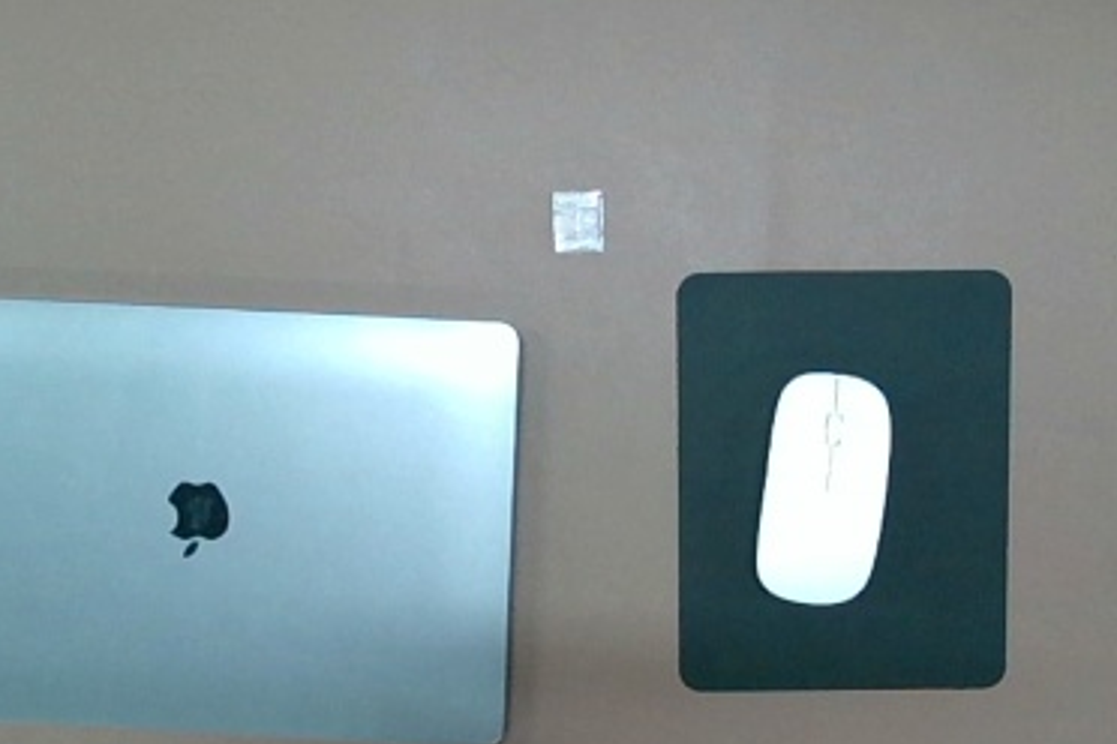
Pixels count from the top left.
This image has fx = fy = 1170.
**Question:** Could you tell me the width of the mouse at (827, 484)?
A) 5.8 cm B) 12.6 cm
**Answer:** A)

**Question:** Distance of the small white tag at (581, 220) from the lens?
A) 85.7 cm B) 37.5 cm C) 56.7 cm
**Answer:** C)

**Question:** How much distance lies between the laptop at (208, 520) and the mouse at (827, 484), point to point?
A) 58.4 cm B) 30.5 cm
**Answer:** B)

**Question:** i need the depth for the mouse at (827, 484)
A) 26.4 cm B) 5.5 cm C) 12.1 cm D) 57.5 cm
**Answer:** D)

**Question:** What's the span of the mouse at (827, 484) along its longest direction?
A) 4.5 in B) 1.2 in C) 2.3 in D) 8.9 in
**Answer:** A)

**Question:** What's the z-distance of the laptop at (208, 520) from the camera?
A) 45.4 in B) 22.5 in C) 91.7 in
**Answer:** B)

